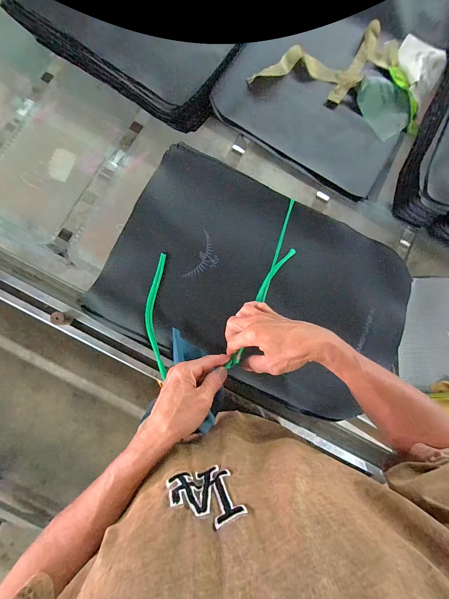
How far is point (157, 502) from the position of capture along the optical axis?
225mm

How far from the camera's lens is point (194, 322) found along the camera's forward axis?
399 millimetres

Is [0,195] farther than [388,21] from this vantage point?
No

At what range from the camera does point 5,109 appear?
51.0cm

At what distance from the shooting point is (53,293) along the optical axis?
1.548 ft

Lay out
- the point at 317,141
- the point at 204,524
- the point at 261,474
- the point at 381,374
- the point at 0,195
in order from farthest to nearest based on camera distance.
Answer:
the point at 317,141, the point at 0,195, the point at 381,374, the point at 261,474, the point at 204,524

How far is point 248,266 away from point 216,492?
0.305 m

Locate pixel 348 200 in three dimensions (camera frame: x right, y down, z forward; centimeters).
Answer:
(28.7, -22.8, 57.0)

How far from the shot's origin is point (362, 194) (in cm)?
56.3

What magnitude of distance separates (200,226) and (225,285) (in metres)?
0.110

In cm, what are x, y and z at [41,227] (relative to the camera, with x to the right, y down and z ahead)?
(-36.9, -14.5, 49.5)

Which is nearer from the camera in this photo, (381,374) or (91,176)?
(381,374)

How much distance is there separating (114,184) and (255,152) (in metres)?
0.322

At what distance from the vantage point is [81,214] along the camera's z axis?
50.6 cm

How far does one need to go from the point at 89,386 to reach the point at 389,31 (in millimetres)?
1594

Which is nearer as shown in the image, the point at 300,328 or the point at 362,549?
the point at 362,549

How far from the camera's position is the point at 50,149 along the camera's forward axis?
509 mm

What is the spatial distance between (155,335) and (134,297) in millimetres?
73

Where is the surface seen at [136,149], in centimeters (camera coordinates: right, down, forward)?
(-19.0, -32.4, 53.2)

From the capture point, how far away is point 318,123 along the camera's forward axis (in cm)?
58.7

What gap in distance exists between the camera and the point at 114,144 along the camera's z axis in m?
0.527

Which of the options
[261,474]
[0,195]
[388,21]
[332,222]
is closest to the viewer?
[261,474]

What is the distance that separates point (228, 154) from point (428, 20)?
24.13 inches
